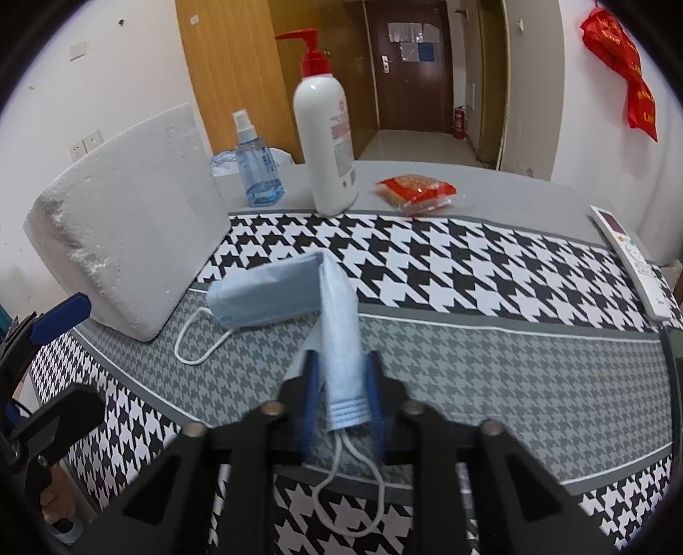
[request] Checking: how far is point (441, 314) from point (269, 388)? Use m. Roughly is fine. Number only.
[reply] 0.12
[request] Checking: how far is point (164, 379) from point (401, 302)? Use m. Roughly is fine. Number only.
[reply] 0.19
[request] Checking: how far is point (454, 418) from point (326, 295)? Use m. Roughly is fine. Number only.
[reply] 0.10
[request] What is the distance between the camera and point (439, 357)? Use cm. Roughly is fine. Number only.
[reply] 15
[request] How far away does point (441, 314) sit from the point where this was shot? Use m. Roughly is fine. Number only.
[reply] 0.17
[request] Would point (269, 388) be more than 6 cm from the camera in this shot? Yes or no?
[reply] yes
